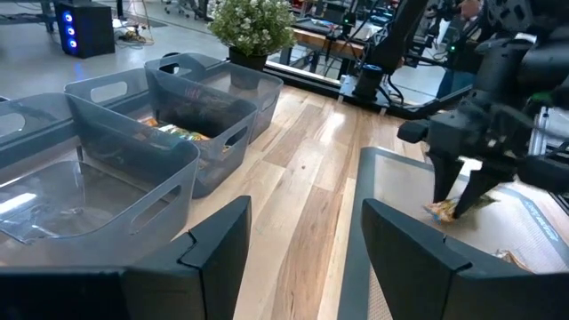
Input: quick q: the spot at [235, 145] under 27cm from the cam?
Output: no
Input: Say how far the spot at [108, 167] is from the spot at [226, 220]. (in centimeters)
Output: 31.6cm
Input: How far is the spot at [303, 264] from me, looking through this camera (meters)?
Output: 0.282m
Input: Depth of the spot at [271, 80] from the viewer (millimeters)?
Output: 494mm
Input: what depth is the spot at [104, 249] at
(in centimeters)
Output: 18.8cm
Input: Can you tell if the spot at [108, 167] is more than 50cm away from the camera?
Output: no
